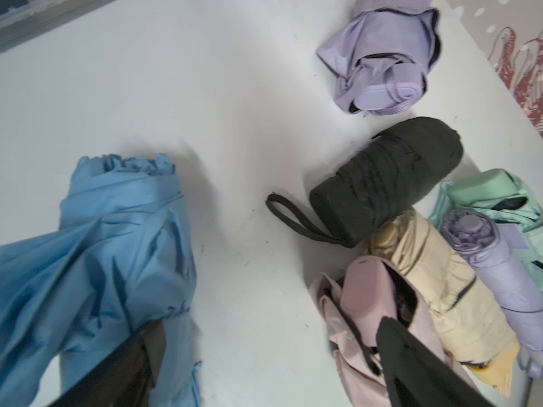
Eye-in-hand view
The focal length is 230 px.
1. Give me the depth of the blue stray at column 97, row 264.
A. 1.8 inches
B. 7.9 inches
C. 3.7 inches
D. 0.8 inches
C
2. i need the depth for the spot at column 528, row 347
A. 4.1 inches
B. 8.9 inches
B
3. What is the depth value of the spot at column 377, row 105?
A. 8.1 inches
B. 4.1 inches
A
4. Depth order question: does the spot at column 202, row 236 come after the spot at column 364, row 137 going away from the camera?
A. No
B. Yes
A
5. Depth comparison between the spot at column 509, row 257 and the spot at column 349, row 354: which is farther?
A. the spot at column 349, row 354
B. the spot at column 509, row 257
B
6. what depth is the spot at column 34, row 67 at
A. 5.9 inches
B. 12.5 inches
A
